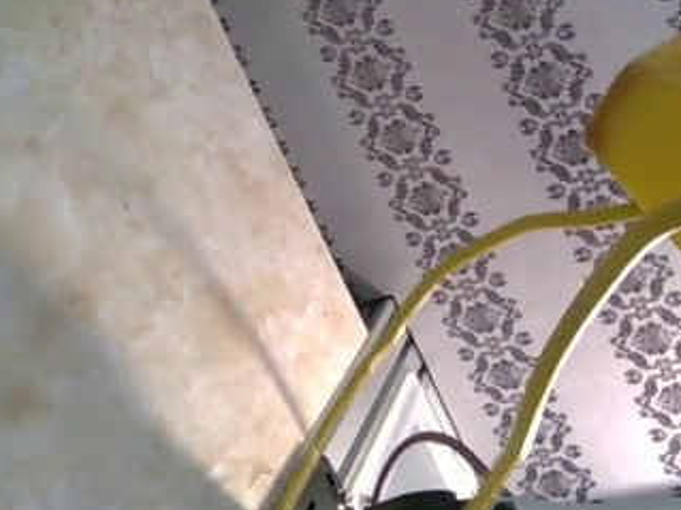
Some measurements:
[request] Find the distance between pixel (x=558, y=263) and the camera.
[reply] about 715 mm
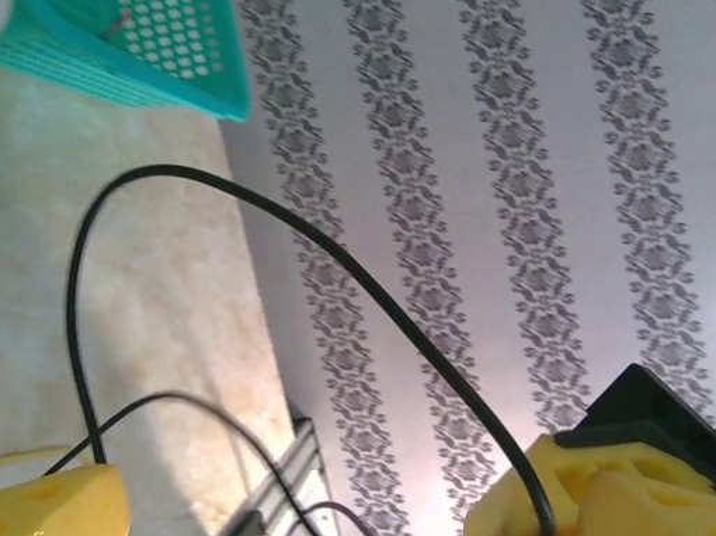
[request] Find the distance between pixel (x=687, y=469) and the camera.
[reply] about 140 mm
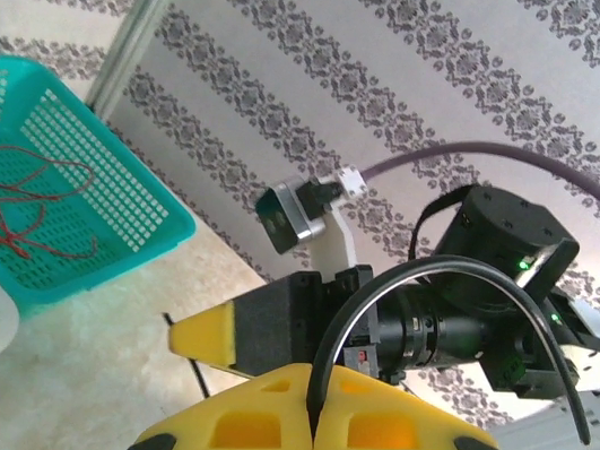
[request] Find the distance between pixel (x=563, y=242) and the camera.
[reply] about 246 mm
